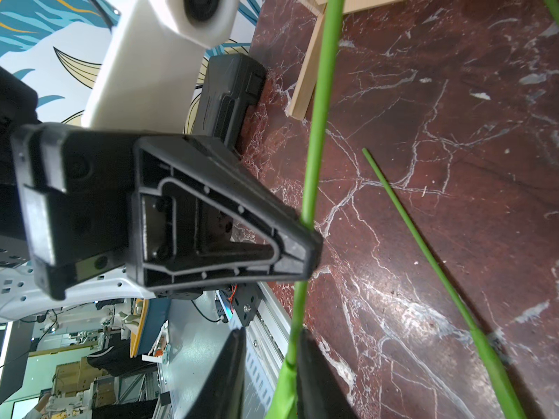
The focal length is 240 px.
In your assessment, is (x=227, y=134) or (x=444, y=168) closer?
(x=444, y=168)

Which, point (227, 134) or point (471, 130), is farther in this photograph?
point (227, 134)

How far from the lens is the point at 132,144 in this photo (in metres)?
0.090

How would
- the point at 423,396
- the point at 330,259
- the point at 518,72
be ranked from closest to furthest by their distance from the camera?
the point at 518,72, the point at 423,396, the point at 330,259

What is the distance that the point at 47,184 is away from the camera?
0.258 feet

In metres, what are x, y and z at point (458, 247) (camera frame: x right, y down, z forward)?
(0.144, 0.029, 0.198)

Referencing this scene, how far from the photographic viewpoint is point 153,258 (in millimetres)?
103

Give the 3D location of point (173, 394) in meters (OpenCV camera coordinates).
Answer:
(-0.296, 0.475, 0.641)

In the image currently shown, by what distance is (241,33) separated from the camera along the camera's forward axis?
57.0 cm

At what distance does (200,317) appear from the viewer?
1.844 ft

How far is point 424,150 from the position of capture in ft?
0.738

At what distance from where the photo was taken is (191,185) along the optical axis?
91 millimetres

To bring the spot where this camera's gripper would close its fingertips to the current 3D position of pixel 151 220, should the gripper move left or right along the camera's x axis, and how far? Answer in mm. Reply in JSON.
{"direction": "left", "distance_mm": 51}

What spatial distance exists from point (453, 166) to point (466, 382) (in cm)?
15.8

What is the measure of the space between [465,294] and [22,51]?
714mm

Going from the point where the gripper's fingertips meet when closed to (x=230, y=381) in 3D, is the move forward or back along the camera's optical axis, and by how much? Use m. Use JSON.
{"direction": "back", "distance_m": 0.028}

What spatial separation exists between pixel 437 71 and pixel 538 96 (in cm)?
7.6

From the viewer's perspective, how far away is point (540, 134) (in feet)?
0.557

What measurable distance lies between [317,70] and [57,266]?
356mm

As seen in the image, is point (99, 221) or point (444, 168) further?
point (444, 168)

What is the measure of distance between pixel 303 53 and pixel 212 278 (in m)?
0.383

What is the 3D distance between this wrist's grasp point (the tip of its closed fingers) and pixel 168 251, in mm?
58

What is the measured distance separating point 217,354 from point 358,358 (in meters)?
0.335

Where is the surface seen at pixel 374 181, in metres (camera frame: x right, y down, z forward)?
(0.101, -0.029, 0.260)

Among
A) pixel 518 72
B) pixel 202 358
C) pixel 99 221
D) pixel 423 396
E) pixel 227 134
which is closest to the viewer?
pixel 99 221

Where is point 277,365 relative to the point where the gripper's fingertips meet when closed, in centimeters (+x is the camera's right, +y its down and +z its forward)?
(0.0, 16.0, 24.7)

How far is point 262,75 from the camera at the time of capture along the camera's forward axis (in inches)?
17.62
